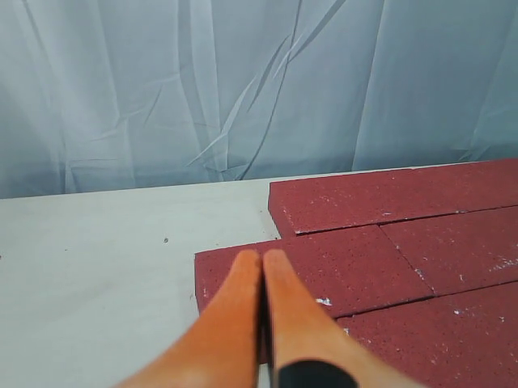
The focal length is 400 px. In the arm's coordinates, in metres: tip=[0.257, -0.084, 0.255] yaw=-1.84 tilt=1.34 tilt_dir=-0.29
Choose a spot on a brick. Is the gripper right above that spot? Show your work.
Brick: pixel (461, 252)
Going straight down, the gripper lands: below the image
Gap right in the image ≈ 0.265 m
Gap up in the image ≈ 0.265 m
Image right, in the arm's axes = (cos(yaw), sin(yaw)) = (cos(-1.84), sin(-1.84)) = (-0.266, -0.964)
Image up, in the arm's axes = (-sin(yaw), cos(yaw)) = (0.964, -0.266)
Move = gap right × image right + gap up × image up = 0.265 × (-0.266, -0.964) + 0.265 × (0.964, -0.266) = (0.185, -0.326) m
Goal = tip + move = (0.257, -0.084) + (0.185, -0.326) = (0.442, -0.410) m
Distance to move = √(0.185² + (-0.326)²) = 0.375 m
Lined up (within 0.02 m)? 0.375 ≥ 0.02, so no
